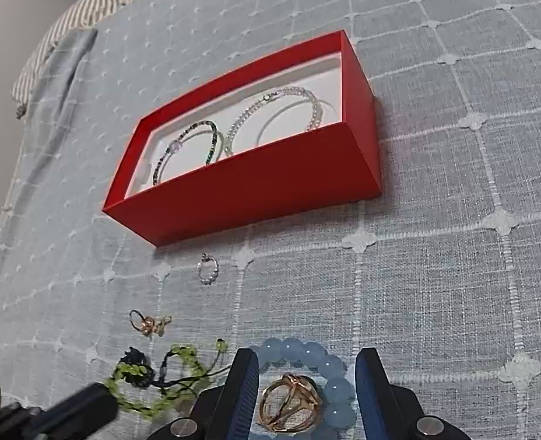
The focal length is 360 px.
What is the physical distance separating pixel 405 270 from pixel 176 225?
0.15 m

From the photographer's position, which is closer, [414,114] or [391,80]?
[414,114]

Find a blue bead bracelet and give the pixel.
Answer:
(337, 393)

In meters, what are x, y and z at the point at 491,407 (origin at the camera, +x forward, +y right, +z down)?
(0.102, 0.083, 0.069)

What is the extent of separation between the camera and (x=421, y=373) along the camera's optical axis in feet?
0.41

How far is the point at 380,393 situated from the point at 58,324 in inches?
13.44

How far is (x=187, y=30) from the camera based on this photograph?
60.8 centimetres

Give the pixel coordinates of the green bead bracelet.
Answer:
(133, 376)

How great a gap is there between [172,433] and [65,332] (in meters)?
0.29

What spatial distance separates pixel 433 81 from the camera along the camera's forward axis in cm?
21.4

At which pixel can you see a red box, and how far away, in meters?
[262, 189], 0.198 meters

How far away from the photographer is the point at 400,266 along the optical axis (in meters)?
0.16

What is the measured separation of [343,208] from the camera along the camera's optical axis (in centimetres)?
19.6

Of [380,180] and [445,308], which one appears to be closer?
[445,308]

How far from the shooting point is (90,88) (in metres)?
0.76

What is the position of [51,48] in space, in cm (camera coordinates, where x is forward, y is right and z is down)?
(82.4, -65.3, -52.4)

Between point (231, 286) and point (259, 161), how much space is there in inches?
3.04

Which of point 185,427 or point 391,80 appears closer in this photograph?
point 185,427

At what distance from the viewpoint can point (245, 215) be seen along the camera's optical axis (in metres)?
0.22

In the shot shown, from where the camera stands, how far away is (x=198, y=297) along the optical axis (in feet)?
0.72
